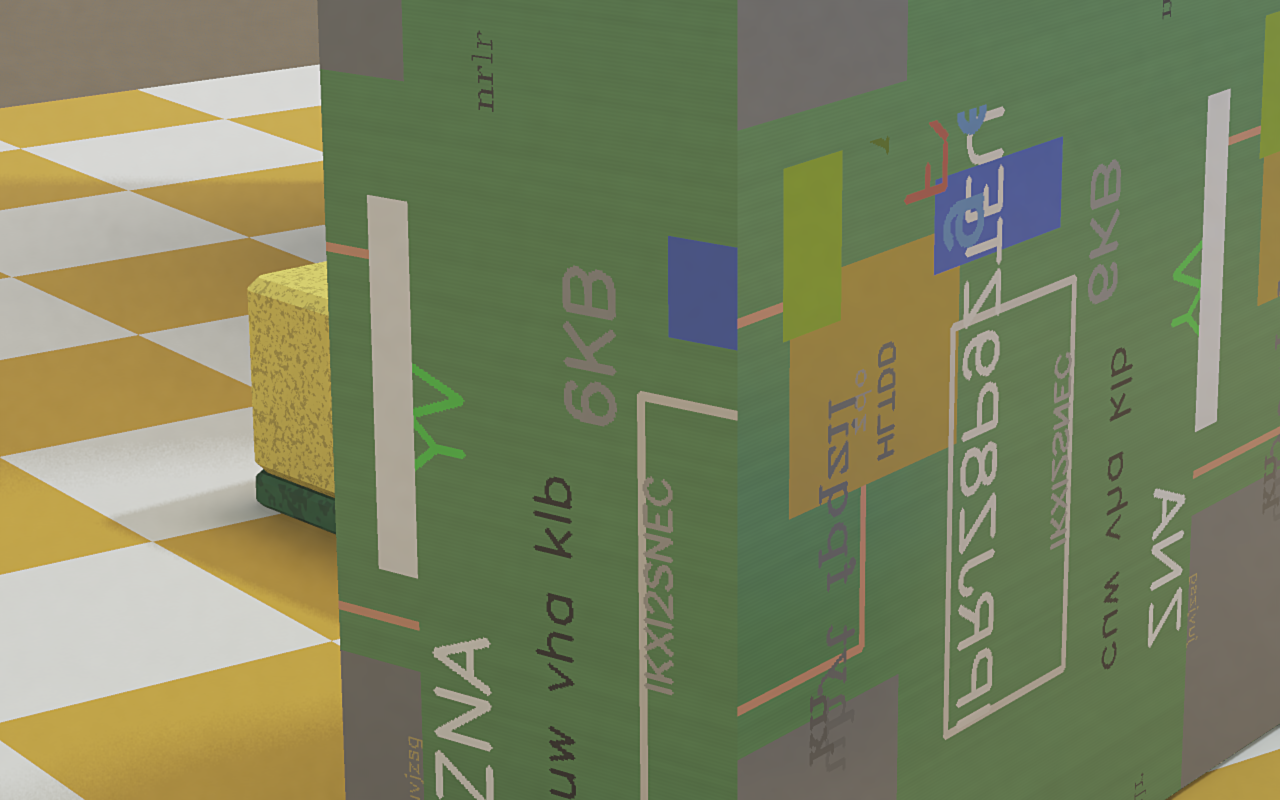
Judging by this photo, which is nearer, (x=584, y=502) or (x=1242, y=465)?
(x=584, y=502)

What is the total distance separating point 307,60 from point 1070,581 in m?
4.234

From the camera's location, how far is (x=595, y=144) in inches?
14.67

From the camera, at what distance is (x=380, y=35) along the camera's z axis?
0.388 metres

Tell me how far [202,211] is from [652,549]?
1.455 feet

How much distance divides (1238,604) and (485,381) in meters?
0.136

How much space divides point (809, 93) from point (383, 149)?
5.2 centimetres

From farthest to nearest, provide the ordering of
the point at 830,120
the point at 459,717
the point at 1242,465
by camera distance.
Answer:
the point at 1242,465, the point at 459,717, the point at 830,120

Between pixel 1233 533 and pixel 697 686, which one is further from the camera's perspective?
pixel 1233 533

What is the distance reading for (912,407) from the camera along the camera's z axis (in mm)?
398

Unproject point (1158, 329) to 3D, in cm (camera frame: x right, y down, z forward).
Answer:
(6.7, -0.9, 44.4)

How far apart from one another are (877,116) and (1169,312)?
0.079 m

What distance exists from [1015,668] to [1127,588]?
0.028 m

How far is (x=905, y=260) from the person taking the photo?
1.285ft

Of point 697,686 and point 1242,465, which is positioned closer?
point 697,686

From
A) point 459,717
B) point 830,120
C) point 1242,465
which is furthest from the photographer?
point 1242,465

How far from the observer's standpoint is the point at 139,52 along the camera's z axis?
4677 mm

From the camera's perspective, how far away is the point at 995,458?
1.365 ft

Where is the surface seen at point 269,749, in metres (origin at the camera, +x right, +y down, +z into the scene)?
(-0.053, 0.050, 0.491)

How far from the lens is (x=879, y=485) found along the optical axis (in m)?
0.395

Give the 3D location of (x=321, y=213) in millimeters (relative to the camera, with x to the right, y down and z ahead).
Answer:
(-75, -44, 805)

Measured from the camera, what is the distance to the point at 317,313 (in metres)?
0.571

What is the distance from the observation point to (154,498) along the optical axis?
1.973ft
